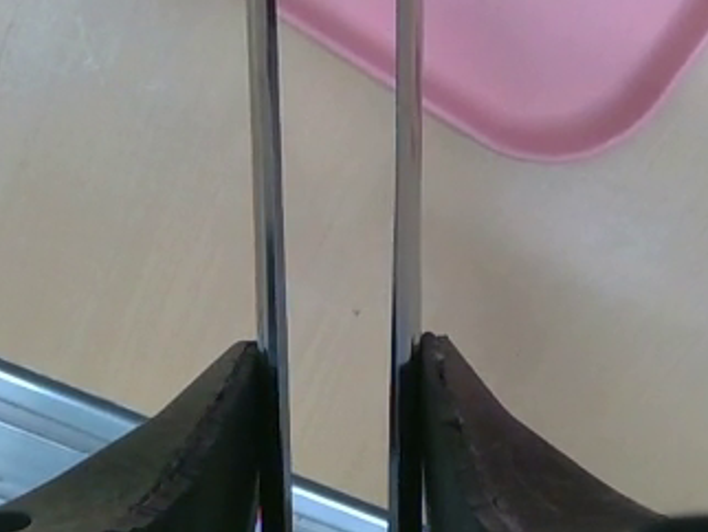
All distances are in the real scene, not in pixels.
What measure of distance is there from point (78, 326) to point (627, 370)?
0.168 meters

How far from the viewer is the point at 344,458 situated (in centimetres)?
28.2

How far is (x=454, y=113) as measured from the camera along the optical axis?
0.757ft

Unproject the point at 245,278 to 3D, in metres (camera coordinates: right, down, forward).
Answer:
(-0.032, 0.003, 0.256)

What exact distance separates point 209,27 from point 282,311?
8.4 centimetres

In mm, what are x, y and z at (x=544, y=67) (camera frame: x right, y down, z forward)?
(51, -53, 229)

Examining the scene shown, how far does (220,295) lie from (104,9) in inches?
3.39

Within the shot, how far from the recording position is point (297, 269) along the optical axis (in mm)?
255

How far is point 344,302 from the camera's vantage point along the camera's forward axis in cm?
26.0

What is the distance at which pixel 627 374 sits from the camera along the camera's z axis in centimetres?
26.8

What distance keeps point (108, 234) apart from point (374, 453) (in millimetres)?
109

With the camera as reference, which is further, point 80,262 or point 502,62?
point 80,262

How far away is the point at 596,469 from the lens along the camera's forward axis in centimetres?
28.3

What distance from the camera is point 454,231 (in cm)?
25.0

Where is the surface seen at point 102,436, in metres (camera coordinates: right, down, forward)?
(-0.080, 0.054, 0.280)

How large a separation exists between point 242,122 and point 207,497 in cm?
16.3

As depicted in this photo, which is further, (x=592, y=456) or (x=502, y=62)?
(x=592, y=456)

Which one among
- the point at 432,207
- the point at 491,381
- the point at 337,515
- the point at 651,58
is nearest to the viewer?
the point at 651,58

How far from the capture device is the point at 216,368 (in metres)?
0.131

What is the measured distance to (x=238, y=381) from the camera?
0.121m

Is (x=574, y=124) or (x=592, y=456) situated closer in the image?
(x=574, y=124)

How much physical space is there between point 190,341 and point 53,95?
82 millimetres

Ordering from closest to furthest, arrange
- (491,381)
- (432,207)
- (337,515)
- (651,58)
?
(651,58)
(432,207)
(491,381)
(337,515)
